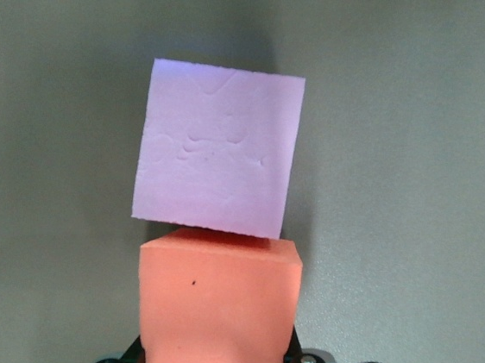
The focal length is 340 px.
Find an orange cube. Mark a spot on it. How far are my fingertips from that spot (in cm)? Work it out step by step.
Where the fingertips would meet: pixel (220, 329), depth ≈ 16.4 cm
Orange cube: pixel (219, 320), depth ≈ 11.8 cm
Forward = object depth − fingertip depth = 11.8 − 16.4 = -4.6 cm
Right of the fingertips ≈ 0.3 cm
Down from the fingertips ≈ -2.0 cm
Total distance = √(forward² + right² + down²) = √((-4.6)² + 0.3² + (-2.0)²) = 5.0 cm
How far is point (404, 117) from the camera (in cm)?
18.0
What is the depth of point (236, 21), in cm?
18.4
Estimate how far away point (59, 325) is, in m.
0.197
